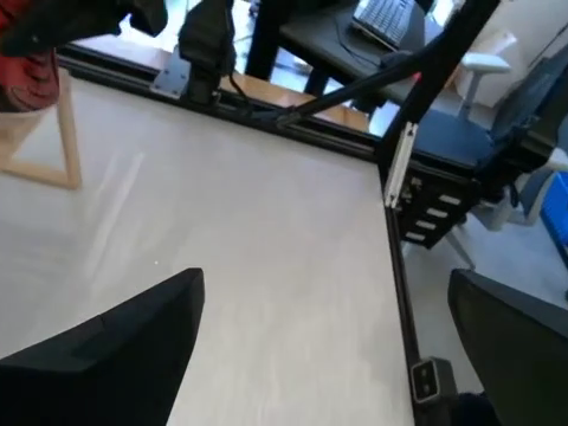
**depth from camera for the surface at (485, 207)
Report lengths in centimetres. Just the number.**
153.2

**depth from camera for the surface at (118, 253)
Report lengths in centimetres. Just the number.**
47.2

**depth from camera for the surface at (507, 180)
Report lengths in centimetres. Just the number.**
76.7

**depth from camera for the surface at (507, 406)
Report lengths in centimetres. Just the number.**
8.1

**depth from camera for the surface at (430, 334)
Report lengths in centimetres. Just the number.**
159.0

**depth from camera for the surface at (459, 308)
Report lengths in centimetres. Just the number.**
10.0

